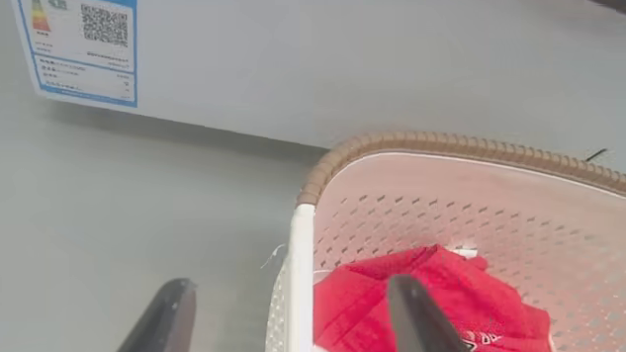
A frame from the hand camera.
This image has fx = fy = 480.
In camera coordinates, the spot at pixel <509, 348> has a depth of 305 mm.
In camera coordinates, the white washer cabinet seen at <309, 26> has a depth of 313 mm.
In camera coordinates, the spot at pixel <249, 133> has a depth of 404 mm.
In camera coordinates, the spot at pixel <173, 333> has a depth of 86 mm.
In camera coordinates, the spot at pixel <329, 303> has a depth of 337 mm.
